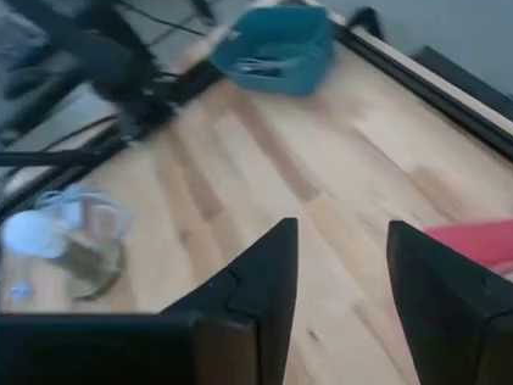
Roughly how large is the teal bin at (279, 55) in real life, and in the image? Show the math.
True size ≈ 21.9 cm
Opposite edges: (213, 50), (334, 50)
Size in pixels = 334 − 213 = 121 px
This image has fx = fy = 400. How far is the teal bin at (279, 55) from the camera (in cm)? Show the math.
Depth = focal length × true size ÷ size in pixels = 400 × 21.9 ÷ 121 = 72.4 cm
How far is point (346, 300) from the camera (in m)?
0.44
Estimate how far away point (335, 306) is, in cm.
44.0
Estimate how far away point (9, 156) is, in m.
0.67
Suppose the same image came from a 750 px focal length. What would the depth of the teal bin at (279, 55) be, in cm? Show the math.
Depth = focal length × true size ÷ size in pixels = 750 × 21.9 ÷ 121 = 135.7 cm
